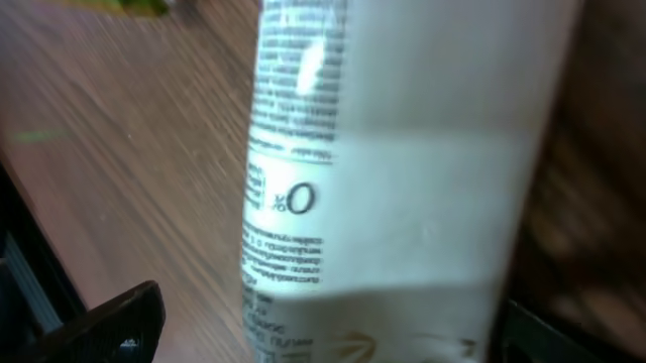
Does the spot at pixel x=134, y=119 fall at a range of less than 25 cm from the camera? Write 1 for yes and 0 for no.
1

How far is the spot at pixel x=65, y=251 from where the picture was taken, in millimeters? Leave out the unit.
283

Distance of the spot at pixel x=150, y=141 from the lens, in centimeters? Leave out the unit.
17.1

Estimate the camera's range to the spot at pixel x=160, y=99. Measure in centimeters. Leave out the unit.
15.8

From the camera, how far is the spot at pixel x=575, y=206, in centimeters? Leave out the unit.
7.9

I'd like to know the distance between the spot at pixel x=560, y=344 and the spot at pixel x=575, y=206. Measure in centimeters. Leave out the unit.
3.3

